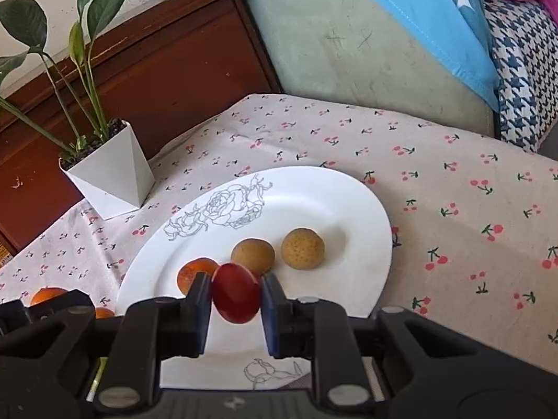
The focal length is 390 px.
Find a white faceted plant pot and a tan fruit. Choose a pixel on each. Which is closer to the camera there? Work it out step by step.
White faceted plant pot: pixel (114, 177), depth: about 39.8 cm
Tan fruit: pixel (304, 249), depth: about 22.7 cm
Depths: 22.7 < 39.8
Closer to the camera: tan fruit
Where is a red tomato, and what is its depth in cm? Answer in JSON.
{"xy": [237, 291], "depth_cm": 13.0}
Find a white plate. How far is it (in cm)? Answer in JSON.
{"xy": [265, 204], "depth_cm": 31.4}
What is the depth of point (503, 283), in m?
0.17
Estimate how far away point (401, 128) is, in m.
0.31
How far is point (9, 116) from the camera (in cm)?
38.9
